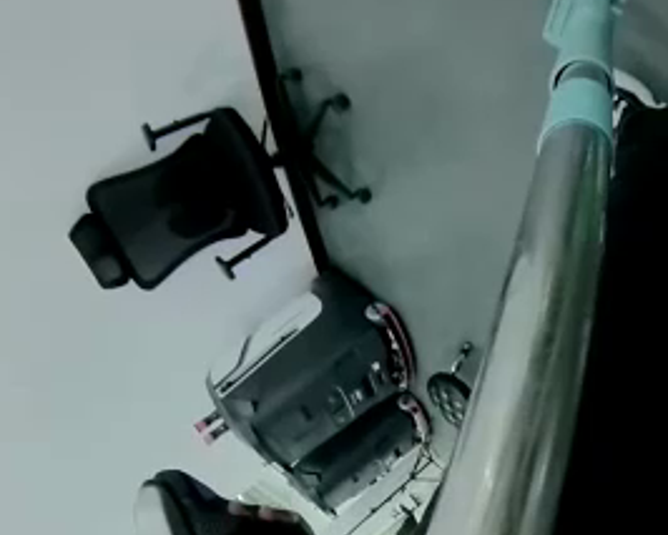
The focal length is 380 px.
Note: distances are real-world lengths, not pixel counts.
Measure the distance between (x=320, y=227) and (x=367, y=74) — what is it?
1.20m

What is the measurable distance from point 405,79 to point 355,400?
5.395ft

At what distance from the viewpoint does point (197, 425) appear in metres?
2.12

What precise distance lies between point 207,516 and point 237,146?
4.433 ft

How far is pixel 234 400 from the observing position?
6.370 feet

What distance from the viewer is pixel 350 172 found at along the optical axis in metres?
1.75

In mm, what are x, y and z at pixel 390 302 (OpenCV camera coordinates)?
(300, 185, 2062)

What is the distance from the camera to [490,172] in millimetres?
1013

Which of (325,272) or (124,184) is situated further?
(325,272)

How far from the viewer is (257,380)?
6.585 ft

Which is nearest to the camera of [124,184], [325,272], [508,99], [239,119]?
[508,99]

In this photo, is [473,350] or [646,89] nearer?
[646,89]

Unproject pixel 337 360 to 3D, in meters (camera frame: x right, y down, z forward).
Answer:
(0.008, 0.480, 1.983)

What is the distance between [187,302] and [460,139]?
1702 mm

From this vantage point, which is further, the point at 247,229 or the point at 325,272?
the point at 325,272

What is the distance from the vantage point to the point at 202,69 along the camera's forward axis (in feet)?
5.77

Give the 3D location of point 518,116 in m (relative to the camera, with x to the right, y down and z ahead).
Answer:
(0.418, -0.385, 0.848)

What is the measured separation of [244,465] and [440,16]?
10.091ft

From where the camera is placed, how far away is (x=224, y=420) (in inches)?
79.34

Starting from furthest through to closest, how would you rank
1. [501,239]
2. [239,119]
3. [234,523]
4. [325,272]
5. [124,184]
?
1. [325,272]
2. [124,184]
3. [239,119]
4. [501,239]
5. [234,523]

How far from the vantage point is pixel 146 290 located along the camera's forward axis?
6.044 ft

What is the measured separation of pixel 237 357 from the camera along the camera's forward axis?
2193mm

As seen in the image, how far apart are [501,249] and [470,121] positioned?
0.39 meters
